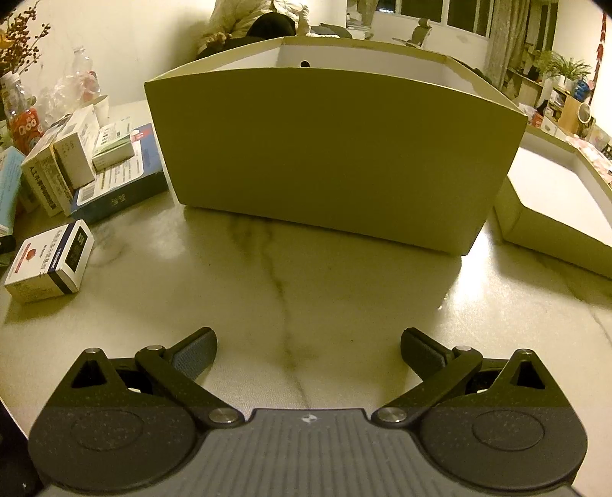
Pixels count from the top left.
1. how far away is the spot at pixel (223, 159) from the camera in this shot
7.2 inches or so.
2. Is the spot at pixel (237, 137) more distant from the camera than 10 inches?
no
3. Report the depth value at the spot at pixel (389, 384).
It's roughly 5.3 inches from the lens.
